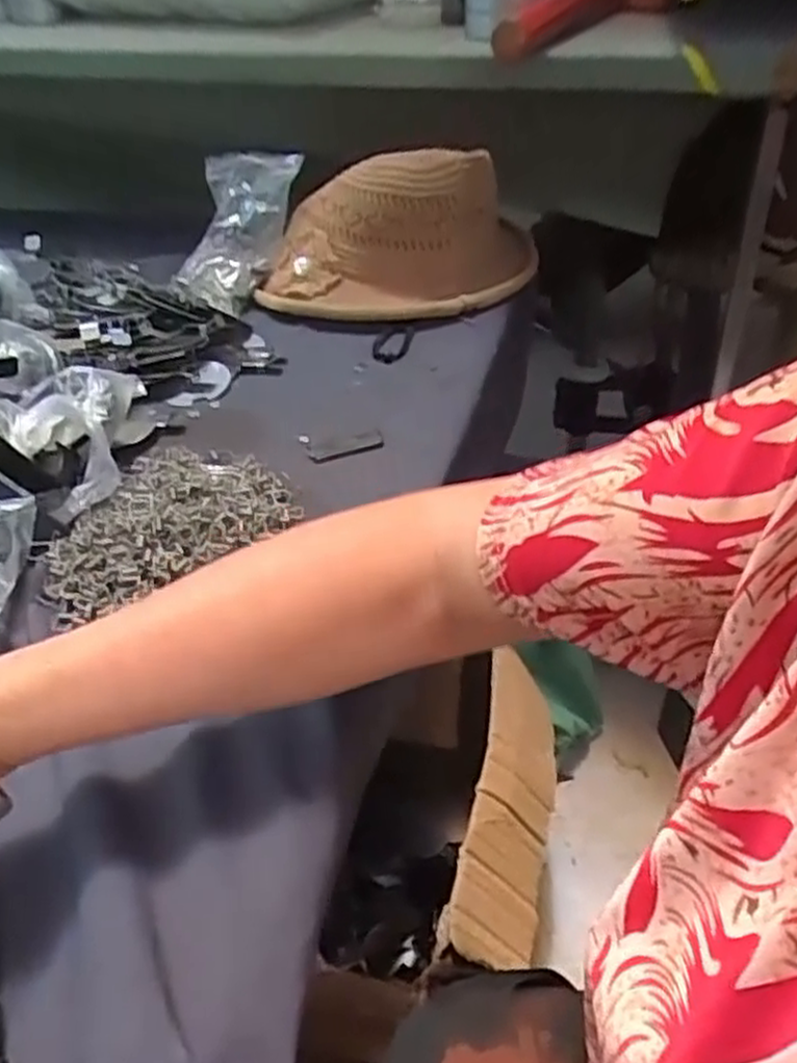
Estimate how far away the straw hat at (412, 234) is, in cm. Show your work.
Endpoints: (256, 290), (537, 267)
Real span ≈ 25.1 cm
Span in pixels = √((537 − 256)² + (290 − 267)²) = 282 px
Focal length ≈ 810 px
Depth = focal length × real span ÷ span in pixels = 810 × 25.1 ÷ 282 = 72.1 cm
